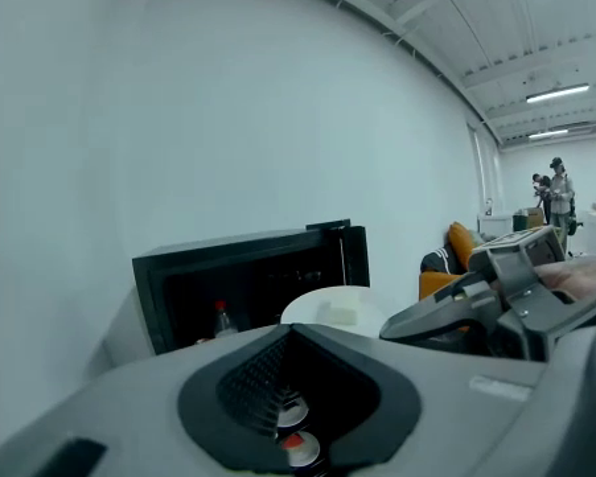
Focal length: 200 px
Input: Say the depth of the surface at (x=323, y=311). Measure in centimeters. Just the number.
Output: 24.0
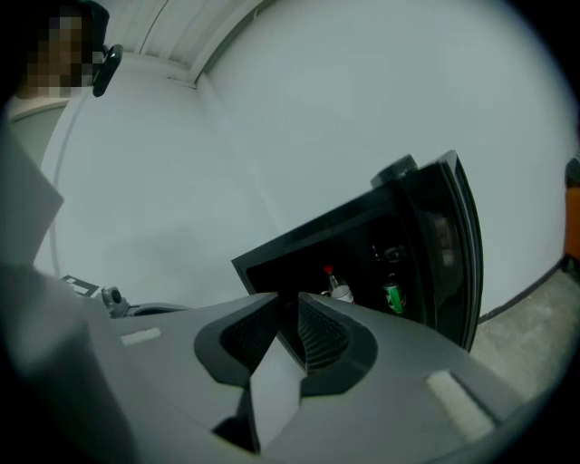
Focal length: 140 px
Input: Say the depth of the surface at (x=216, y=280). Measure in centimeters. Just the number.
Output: 50.3
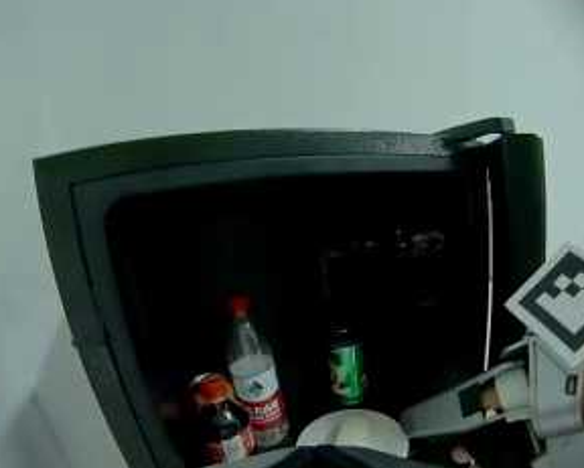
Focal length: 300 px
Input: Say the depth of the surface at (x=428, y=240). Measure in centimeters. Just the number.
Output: 31.9
